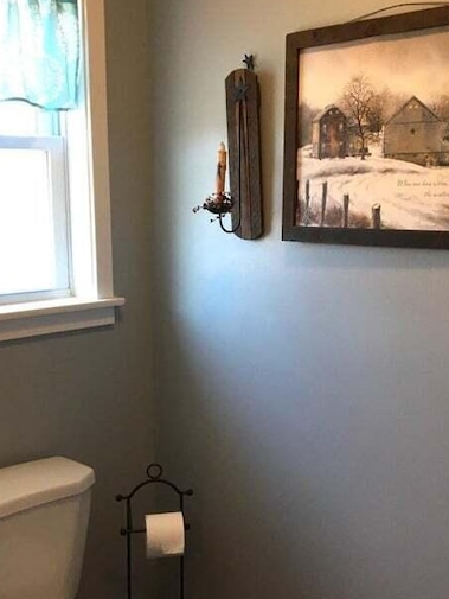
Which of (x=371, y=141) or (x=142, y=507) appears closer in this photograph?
(x=371, y=141)

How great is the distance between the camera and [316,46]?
213 centimetres

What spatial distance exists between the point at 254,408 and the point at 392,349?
525 mm

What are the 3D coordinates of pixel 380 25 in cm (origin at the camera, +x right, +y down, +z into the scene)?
(36, -63, 198)

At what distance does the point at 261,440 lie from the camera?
242 cm

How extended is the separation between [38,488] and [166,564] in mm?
712

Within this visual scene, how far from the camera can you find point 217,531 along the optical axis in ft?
8.45

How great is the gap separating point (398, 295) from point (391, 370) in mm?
182

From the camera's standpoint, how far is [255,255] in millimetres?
2364

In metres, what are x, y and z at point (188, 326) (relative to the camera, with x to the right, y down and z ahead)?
(-0.11, 0.08, 2.60)

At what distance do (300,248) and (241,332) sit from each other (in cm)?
33

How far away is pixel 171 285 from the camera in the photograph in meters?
2.65

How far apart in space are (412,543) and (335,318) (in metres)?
0.58

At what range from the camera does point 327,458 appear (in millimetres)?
2246

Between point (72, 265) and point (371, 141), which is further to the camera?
point (72, 265)

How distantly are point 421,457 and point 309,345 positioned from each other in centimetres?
42

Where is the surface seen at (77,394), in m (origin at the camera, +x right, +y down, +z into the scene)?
(-0.43, 0.28, 2.55)

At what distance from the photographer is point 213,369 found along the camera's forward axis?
2.54 meters

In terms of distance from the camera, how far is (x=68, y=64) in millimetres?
2434

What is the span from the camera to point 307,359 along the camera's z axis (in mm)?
2268
